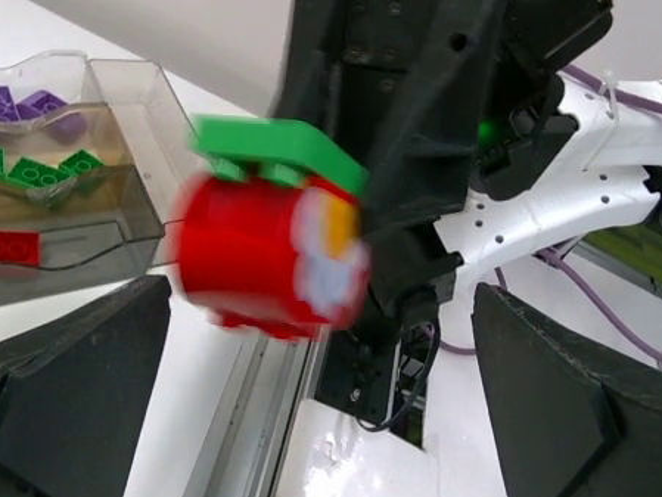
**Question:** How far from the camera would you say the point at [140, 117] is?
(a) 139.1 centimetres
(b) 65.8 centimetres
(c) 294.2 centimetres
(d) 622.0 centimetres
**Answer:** (b) 65.8 centimetres

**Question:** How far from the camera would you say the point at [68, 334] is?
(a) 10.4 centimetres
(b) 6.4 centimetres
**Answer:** (a) 10.4 centimetres

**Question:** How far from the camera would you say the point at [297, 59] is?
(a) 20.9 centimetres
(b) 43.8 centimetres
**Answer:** (a) 20.9 centimetres

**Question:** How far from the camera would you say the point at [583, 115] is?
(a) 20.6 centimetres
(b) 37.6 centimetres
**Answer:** (b) 37.6 centimetres

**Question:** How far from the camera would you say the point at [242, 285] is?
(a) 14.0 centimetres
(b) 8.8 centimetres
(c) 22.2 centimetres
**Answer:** (a) 14.0 centimetres

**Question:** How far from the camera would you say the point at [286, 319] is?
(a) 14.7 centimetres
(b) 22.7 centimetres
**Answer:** (a) 14.7 centimetres

